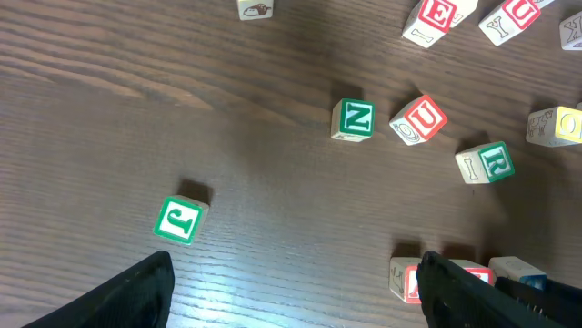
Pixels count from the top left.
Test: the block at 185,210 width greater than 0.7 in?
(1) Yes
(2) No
(1)
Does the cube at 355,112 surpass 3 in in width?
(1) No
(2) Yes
(1)
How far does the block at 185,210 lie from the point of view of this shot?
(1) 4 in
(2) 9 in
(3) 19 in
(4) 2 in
(2)
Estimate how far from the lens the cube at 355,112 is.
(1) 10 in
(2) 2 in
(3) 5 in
(1)
